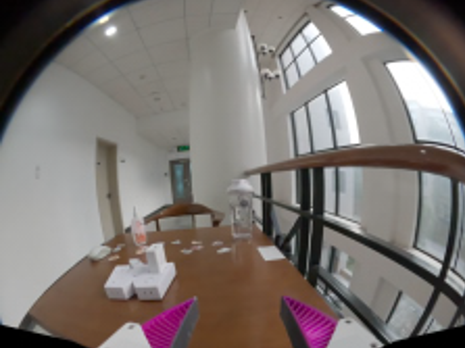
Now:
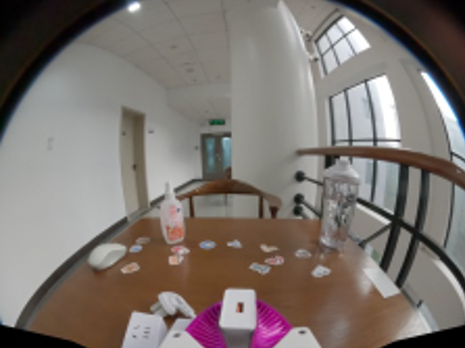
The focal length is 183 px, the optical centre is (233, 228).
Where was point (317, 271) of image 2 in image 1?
[221, 250]
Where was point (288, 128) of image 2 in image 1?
[236, 153]
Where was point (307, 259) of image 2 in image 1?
[219, 245]
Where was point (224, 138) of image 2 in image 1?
[190, 163]
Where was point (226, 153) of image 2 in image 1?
[192, 178]
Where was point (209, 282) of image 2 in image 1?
hidden
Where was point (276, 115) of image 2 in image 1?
[225, 143]
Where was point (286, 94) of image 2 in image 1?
[234, 123]
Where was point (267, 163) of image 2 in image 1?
[220, 186]
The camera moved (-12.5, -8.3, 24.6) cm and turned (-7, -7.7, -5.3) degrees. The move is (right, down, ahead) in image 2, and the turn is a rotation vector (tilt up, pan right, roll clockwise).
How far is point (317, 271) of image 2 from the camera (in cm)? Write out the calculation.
Match in image 1: (221, 250)
Lens distortion: too large to triangulate
Depth by eye ≈ 31.7 cm
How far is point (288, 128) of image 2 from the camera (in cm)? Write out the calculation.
Match in image 1: (236, 153)
Lens distortion: too large to triangulate
Depth by eye ≈ 121.8 cm
